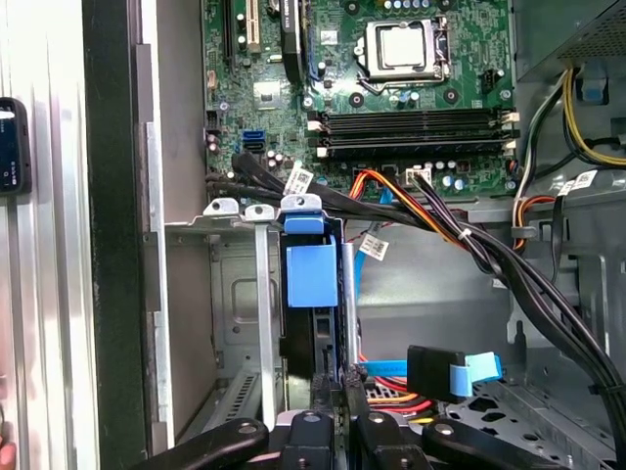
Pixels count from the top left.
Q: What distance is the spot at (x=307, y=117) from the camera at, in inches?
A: 11.3 in.
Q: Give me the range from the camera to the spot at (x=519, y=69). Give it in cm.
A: 31.0 cm.
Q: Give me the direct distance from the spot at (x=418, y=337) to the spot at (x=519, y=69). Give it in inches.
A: 9.2 in.
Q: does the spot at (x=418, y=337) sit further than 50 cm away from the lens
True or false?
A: False.
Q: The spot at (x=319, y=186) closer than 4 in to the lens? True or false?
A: False.
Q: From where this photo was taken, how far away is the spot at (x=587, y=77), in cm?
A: 31.0 cm.
